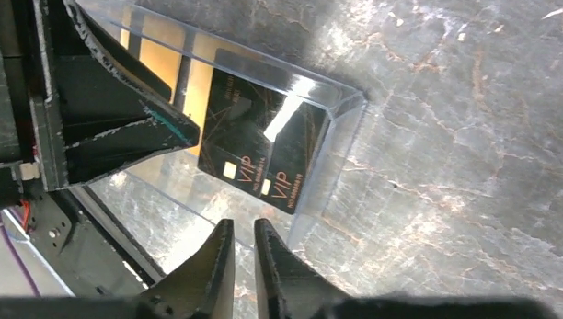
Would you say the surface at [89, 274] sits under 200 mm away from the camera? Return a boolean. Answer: False
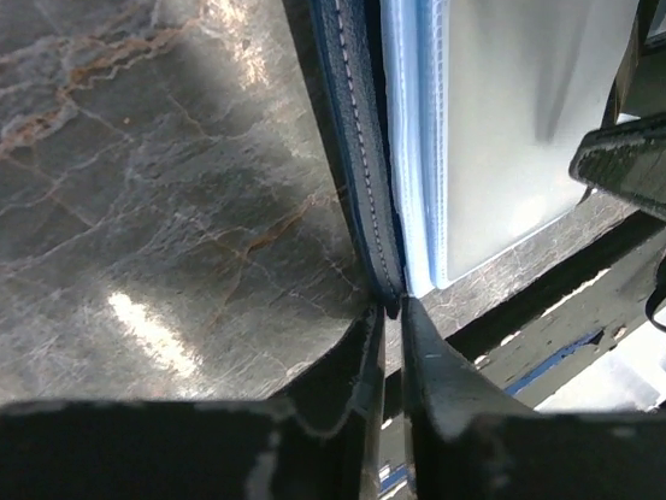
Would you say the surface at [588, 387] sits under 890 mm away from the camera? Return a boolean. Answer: True
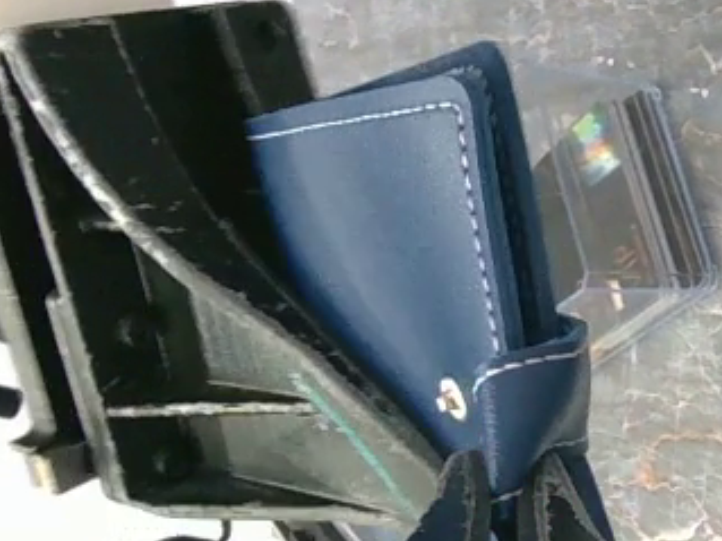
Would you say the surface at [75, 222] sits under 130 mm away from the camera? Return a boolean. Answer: False
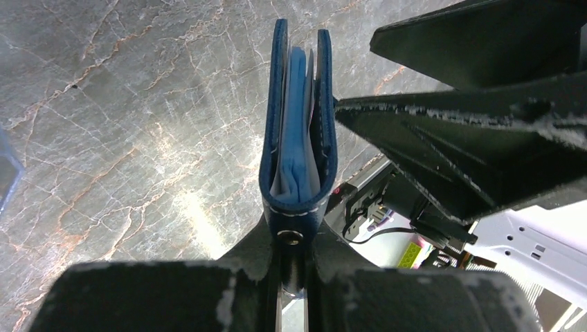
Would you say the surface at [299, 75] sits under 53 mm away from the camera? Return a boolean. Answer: False
